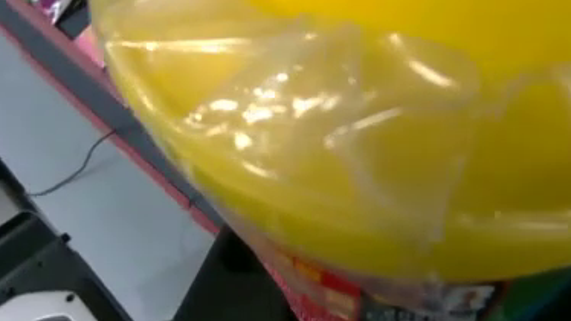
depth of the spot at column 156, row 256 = 1.33 meters
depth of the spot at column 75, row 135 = 1.56 meters
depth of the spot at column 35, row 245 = 0.51 meters
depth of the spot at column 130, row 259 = 1.34 meters
